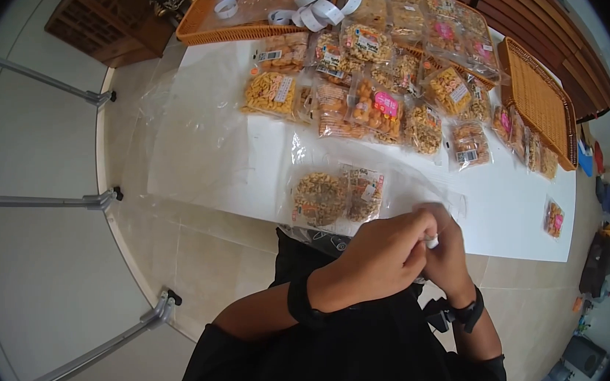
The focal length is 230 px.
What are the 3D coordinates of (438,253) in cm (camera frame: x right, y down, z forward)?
(17.2, 7.9, 24.7)

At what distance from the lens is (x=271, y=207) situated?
364mm

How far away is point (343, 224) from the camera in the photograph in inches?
12.52

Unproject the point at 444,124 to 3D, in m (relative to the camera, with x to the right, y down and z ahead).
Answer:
(0.253, -0.123, 0.344)

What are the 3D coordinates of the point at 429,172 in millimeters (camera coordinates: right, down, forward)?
(212, -31, 343)

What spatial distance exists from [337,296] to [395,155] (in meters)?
0.245

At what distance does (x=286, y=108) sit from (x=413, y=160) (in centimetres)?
22.0

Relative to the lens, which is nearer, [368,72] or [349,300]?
[349,300]

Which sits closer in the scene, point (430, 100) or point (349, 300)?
point (349, 300)

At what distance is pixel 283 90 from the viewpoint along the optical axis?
0.320 m

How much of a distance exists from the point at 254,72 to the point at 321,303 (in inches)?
13.47

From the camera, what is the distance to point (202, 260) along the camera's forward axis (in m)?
1.141

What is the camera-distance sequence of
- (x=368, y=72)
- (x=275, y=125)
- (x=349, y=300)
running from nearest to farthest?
(x=349, y=300)
(x=368, y=72)
(x=275, y=125)

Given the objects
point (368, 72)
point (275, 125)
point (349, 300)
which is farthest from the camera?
point (275, 125)

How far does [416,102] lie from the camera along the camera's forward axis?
32.8cm

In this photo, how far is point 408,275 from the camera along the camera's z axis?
204mm

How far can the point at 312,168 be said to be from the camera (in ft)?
1.173

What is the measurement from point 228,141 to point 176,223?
3.462 feet

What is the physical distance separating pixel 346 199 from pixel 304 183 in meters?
0.067

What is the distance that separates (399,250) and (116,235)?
71.40 inches

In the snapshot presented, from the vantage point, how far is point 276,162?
36.8cm

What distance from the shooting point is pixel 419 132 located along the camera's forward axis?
307 millimetres
